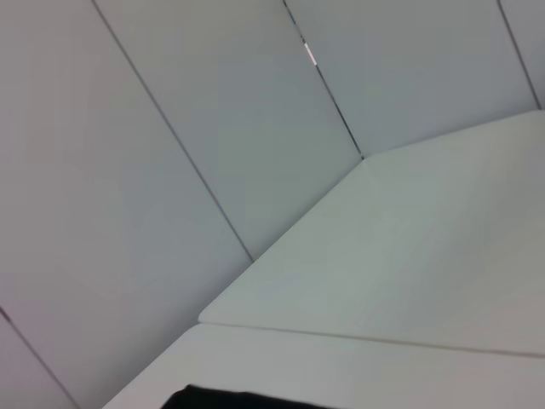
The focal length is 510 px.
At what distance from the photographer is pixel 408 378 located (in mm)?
490

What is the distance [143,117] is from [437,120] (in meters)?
0.590

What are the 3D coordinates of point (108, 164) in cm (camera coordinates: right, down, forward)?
(-28.5, -7.1, 87.3)

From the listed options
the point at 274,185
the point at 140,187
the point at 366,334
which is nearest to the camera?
the point at 366,334

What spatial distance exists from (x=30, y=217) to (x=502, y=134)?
0.800 m

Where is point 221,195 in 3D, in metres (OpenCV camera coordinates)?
(-0.109, -0.021, 1.001)

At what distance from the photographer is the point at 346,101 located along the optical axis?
1.170 metres

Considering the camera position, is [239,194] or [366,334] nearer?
[366,334]

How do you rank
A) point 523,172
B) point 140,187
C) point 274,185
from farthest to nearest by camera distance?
point 274,185 → point 140,187 → point 523,172

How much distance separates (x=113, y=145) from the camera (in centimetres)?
88.0

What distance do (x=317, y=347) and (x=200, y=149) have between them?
49.4 cm

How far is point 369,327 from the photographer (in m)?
0.598

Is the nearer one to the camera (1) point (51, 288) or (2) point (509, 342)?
(2) point (509, 342)

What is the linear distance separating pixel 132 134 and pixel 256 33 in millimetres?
352

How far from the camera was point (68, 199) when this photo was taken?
0.831 m

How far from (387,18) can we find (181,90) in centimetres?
42.2

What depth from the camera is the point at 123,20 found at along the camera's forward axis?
89.9cm

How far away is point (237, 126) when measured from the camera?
103.0cm

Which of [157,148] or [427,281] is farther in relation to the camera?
[157,148]

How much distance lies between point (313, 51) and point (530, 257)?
0.735 meters

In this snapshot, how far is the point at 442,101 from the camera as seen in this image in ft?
3.426

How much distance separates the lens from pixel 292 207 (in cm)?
110.3

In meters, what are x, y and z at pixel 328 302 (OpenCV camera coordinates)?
(0.068, 0.131, 0.700)
